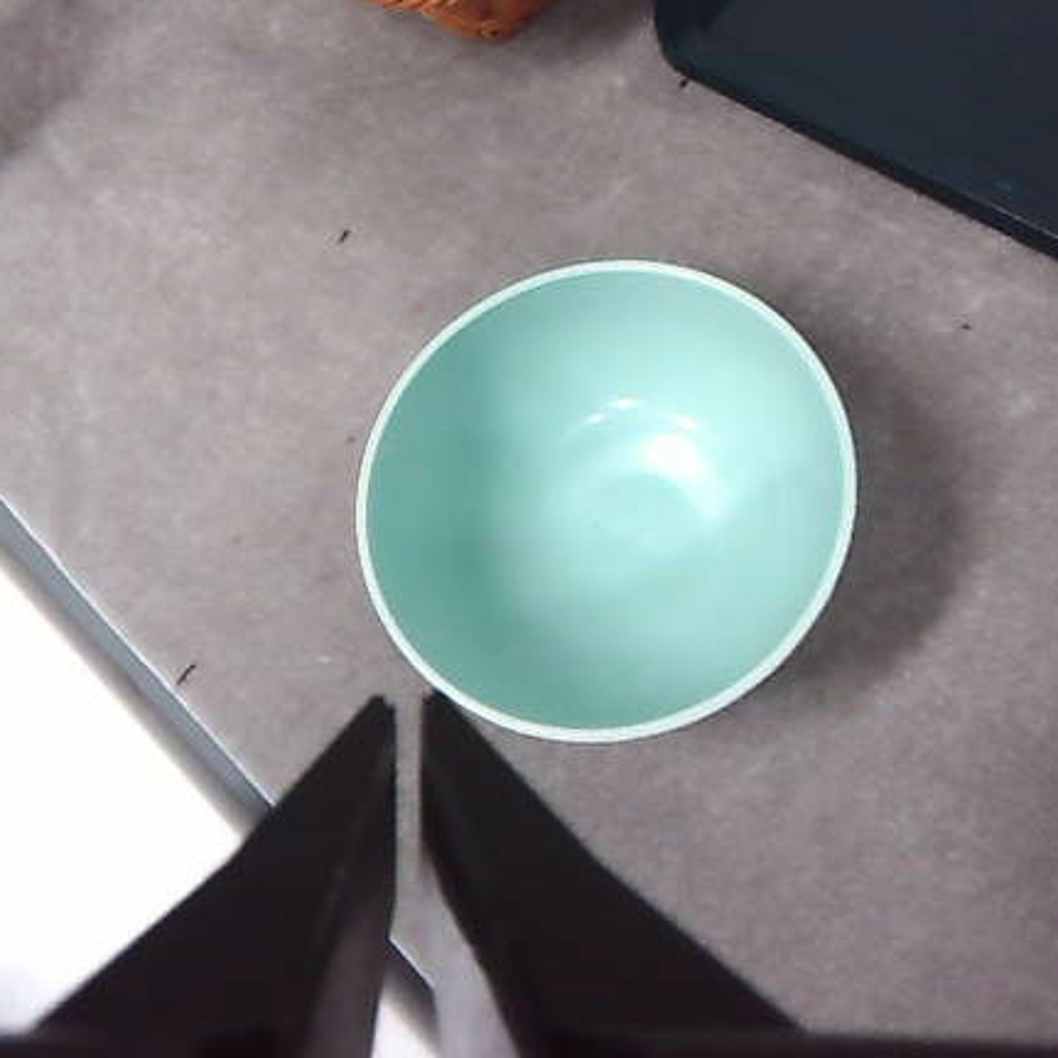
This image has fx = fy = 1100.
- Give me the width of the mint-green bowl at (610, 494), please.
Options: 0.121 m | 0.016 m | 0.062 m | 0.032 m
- 0.121 m
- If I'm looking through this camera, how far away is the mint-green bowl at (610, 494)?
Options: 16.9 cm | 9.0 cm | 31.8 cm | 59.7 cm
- 31.8 cm
